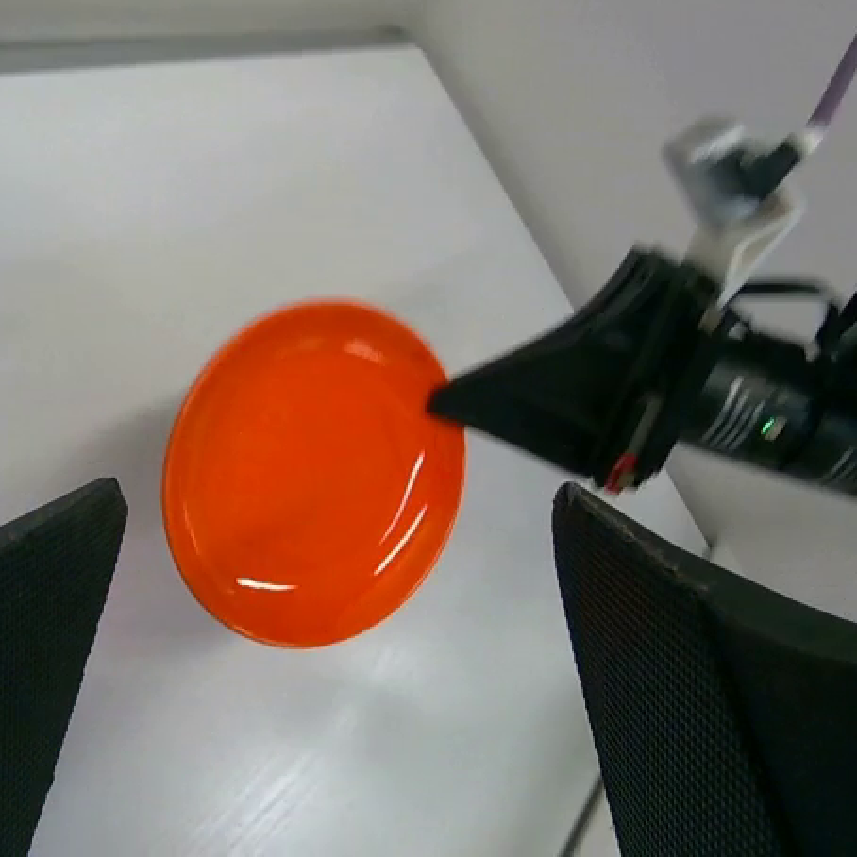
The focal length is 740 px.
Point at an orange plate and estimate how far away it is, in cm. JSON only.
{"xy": [314, 480], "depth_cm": 32.8}
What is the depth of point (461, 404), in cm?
35.3
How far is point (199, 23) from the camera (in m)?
0.601
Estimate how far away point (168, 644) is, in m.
0.429
